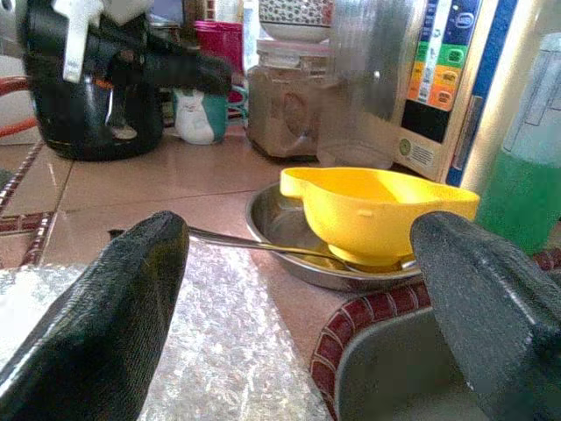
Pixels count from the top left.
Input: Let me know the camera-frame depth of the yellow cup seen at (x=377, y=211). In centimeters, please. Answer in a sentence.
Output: The yellow cup seen at (x=377, y=211) has a depth from the camera of 22.9 cm.
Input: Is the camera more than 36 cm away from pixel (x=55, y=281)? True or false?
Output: False.
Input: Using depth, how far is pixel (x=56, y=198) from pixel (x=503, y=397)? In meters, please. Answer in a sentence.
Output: Measured in 3D, the distance from pixel (x=56, y=198) to pixel (x=503, y=397) is 0.400 m.
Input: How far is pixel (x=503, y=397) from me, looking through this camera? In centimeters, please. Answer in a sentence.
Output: Looking through the camera, pixel (x=503, y=397) is about 6.4 cm away.
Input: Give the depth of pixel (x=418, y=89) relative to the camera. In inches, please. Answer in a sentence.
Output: From the lens, pixel (x=418, y=89) is about 14.9 in away.
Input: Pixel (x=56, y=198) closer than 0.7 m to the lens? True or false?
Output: True.
